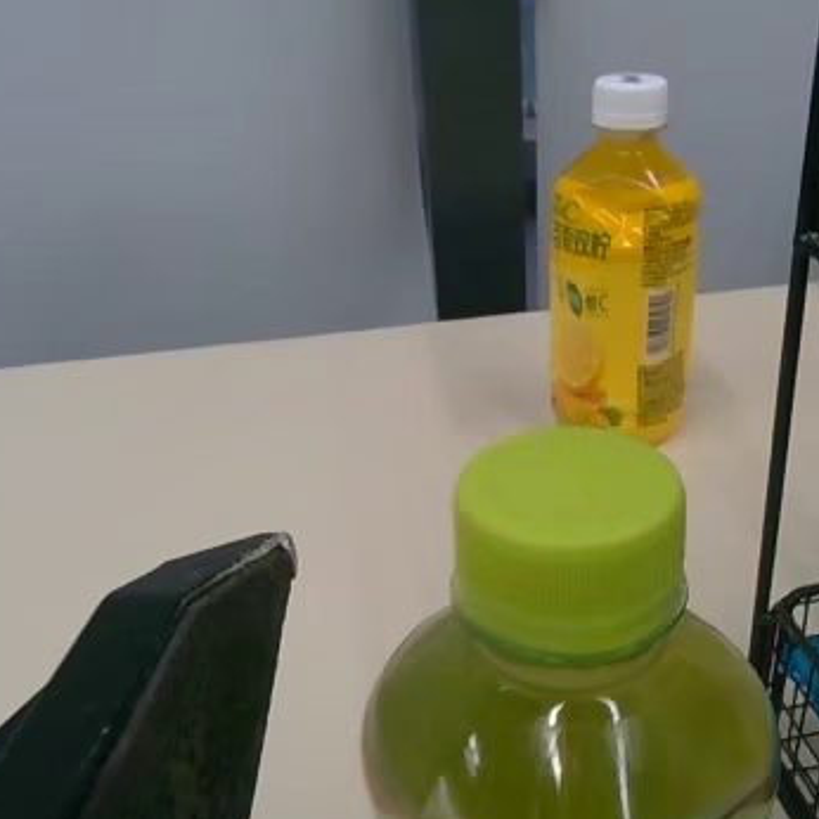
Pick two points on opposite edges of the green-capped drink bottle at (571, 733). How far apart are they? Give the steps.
Physical span ≈ 6.2 cm
Endpoints: (363, 733), (775, 733)
Span in the image = 775 - 363 = 412 px
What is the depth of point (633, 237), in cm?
38.1
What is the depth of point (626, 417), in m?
0.42
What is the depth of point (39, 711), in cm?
6.4
